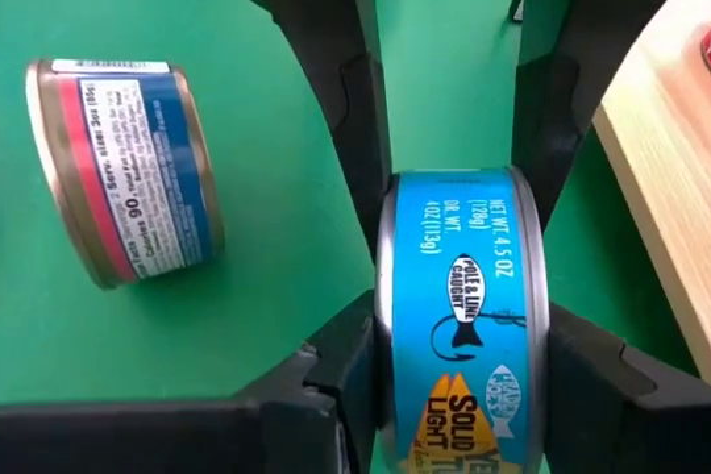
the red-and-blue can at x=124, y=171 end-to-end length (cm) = 7.6
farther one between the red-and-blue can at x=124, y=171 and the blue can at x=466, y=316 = red-and-blue can
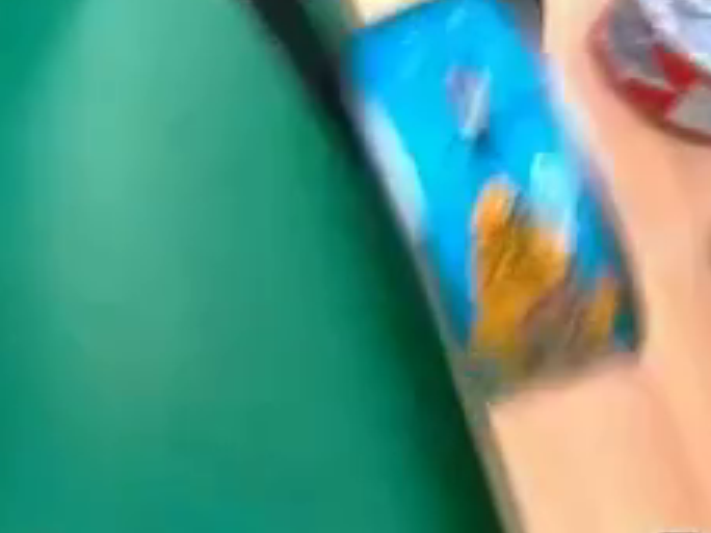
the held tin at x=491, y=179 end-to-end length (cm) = 7.2
